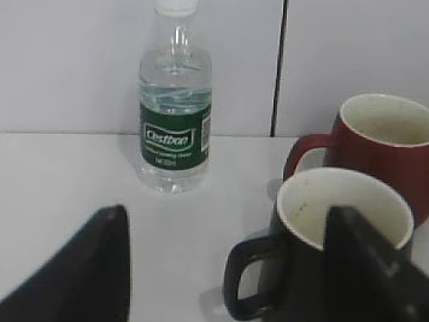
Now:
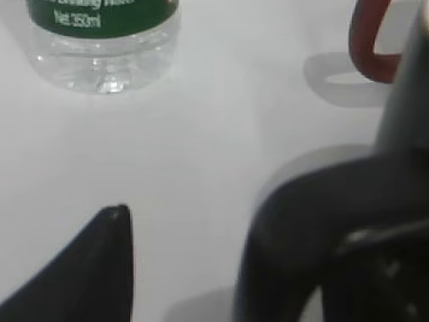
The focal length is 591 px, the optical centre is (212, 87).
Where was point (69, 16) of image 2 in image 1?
[162, 160]
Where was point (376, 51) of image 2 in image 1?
hidden
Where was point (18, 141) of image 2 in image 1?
[137, 213]
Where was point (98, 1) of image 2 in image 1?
[175, 155]
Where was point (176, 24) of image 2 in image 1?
[207, 161]
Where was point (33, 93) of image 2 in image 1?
[141, 191]
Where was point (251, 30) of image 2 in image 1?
[244, 162]
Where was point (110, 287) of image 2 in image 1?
on the gripper
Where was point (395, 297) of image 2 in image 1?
on the gripper
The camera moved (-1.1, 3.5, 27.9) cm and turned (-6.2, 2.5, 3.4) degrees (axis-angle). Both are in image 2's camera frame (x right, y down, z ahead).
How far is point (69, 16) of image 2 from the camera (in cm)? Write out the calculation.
Match in image 1: (162, 160)
Lens distortion: small
With the camera's turn undone = (162, 160) rotated by (6.2, -2.5, -3.4) degrees = (139, 99)
Parallax in y = 99 - 16 = 83 px
Pixels from centre = 99 - 87 = 12 px
Depth = (focal length * move down - pixels from centre * move ahead) / parallax = (591 * 3.5 - 12 * 27.9) / 83 = (2068.5 - 334.8) / 83 = 1733.7 / 83 = 20.9 cm
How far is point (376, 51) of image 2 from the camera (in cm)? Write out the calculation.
Match in image 1: hidden, so can't triangulate
Estimated depth ~ 25.5 cm
